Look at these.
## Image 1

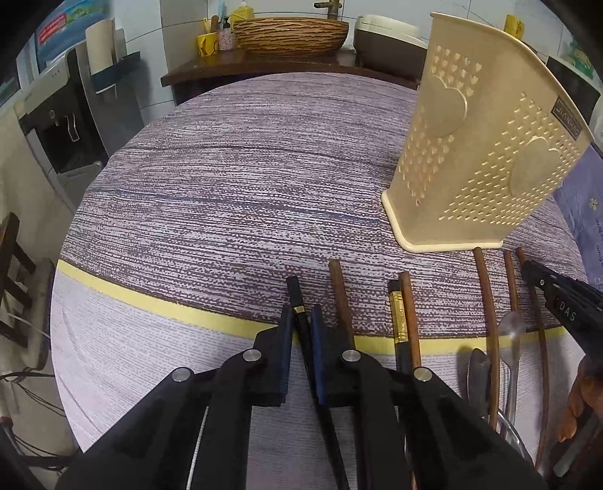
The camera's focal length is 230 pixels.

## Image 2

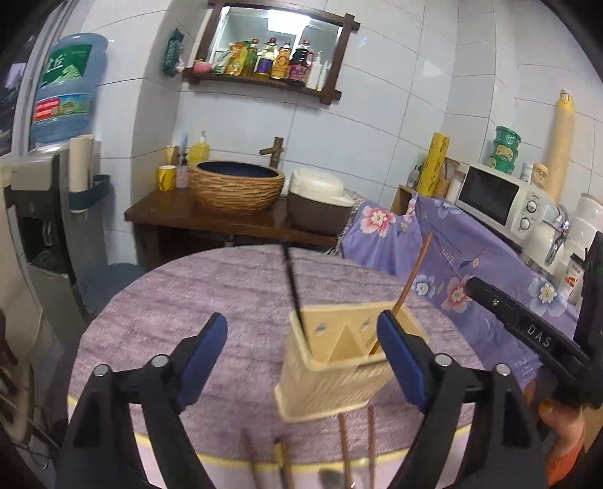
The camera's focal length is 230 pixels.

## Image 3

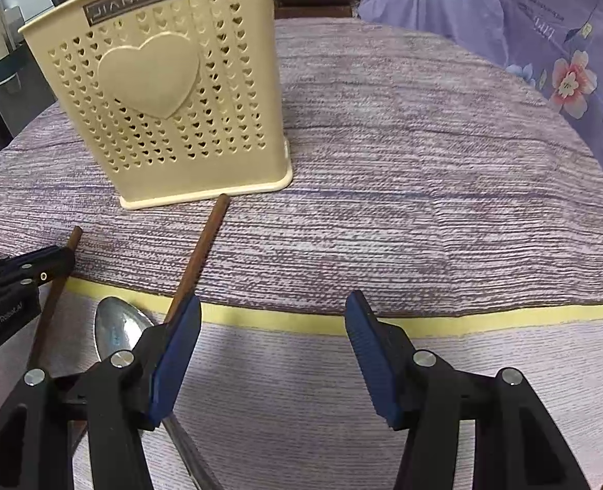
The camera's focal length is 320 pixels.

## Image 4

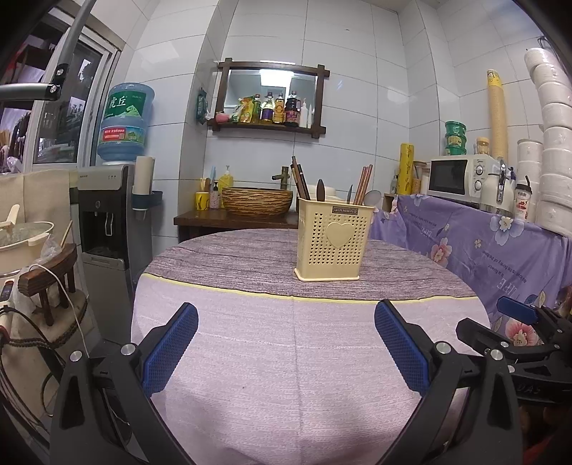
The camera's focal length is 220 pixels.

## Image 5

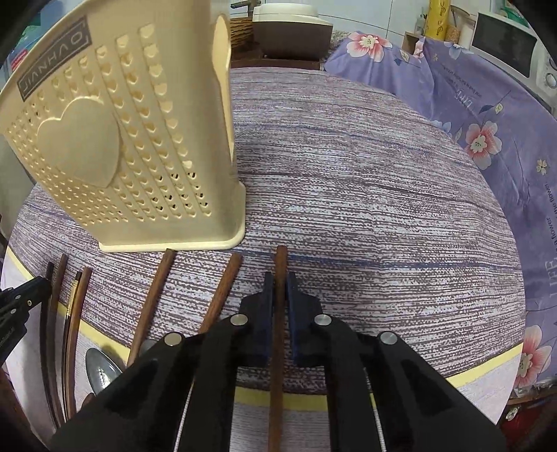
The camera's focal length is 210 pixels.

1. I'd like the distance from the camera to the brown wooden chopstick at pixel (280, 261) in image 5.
130 mm
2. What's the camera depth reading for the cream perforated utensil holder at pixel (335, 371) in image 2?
175 mm
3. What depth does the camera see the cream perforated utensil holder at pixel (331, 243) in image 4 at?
407 mm
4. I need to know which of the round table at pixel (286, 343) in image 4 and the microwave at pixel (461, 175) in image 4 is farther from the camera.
The microwave
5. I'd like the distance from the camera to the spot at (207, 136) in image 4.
1294 mm
